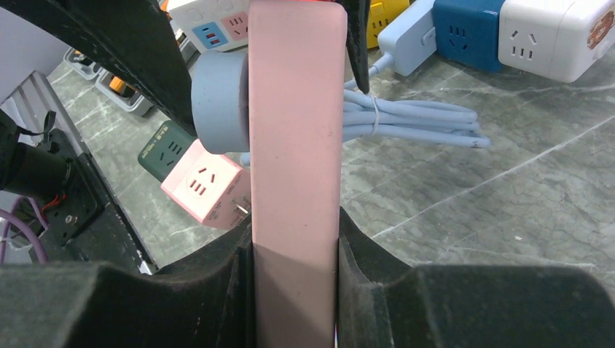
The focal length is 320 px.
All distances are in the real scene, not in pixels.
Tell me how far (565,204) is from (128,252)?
0.424 metres

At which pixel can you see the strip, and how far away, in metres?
[296,137], 0.091 metres

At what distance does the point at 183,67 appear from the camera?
17.2cm

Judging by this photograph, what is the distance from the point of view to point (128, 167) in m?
0.415

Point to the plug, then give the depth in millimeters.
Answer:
[220,101], 96 millimeters

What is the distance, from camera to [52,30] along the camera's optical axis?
0.394ft

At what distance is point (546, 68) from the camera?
0.733 ft

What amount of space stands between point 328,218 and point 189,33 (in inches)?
15.17

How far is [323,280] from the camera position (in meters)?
0.099

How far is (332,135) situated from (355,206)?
0.205 meters

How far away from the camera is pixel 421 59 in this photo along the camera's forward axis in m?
0.300

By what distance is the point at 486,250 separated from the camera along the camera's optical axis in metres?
0.240

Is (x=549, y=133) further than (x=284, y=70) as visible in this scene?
Yes

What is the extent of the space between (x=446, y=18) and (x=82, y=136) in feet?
1.669

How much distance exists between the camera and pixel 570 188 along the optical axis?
0.234 meters

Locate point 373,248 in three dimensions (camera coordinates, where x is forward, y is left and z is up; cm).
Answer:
(9.1, -1.9, -2.2)

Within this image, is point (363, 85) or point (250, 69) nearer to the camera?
point (250, 69)

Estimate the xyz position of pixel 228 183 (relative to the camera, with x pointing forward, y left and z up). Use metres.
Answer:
(0.274, 0.068, -0.008)

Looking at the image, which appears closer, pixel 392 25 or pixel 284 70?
pixel 284 70
